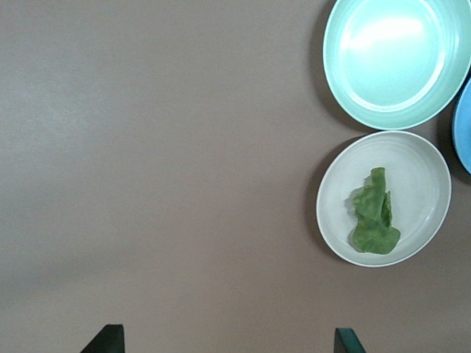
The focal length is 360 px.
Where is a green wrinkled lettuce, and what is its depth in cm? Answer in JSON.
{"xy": [374, 234], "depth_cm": 49.6}
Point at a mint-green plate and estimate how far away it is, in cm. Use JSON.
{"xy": [399, 41], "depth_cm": 45.2}
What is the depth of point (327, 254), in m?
0.539
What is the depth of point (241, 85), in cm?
45.1
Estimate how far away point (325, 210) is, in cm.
50.4
